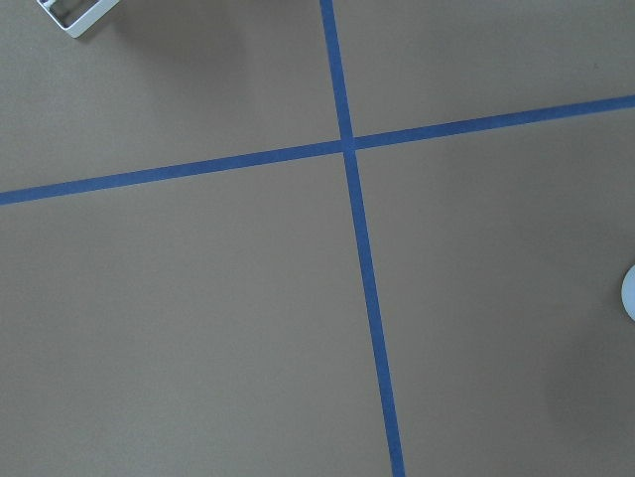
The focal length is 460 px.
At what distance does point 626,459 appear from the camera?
367mm

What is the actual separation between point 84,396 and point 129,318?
0.07 meters

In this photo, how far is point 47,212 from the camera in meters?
0.37

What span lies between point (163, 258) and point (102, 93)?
142 millimetres

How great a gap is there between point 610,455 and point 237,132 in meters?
0.40

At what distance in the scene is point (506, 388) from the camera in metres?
0.37

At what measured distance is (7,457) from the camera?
375mm

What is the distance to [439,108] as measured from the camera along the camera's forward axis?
1.206 feet

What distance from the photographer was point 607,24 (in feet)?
1.20

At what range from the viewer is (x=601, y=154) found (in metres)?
0.37

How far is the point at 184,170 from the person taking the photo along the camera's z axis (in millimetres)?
371

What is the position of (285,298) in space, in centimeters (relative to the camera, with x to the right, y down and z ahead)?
(-2.6, 4.6, 37.1)

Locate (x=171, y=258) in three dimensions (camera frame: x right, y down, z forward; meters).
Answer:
(-0.118, 0.014, 0.372)

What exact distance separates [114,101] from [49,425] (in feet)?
0.88

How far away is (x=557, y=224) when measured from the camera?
0.37m

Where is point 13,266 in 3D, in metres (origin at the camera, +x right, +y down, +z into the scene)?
(-0.248, 0.021, 0.374)

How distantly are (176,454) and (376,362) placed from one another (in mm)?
178

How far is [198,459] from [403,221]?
253mm
